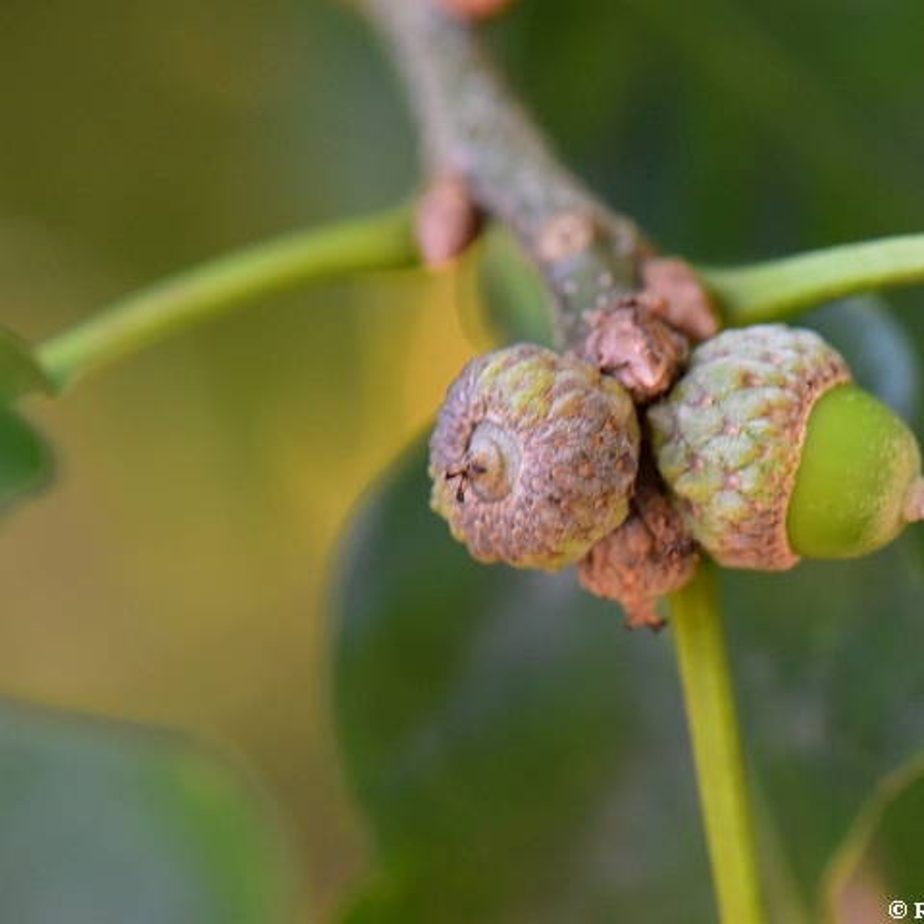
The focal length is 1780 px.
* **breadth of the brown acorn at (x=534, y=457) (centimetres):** 1.2
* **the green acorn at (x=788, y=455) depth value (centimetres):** 9.9
